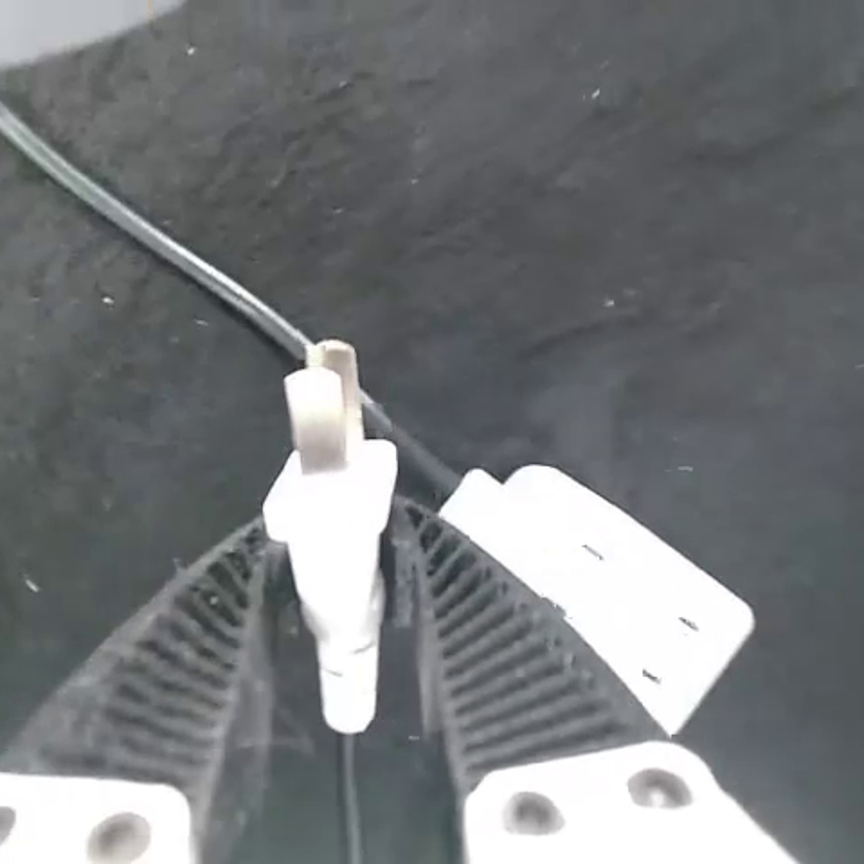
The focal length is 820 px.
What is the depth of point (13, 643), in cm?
16.0
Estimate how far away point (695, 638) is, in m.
0.14
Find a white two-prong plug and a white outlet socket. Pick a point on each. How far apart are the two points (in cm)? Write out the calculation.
White two-prong plug: pixel (332, 531), depth ~ 11.4 cm
White outlet socket: pixel (612, 585), depth ~ 14.6 cm
Offset in the image plane ~ 4.9 cm
Depth offset = 14.6 - 11.4 = 3.2 cm
Distance = sqrt(offset in the image plane**2 + depth offset**2) = sqrt(4.9**2 + 3.2**2) = 5.9 cm
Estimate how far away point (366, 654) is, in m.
0.12
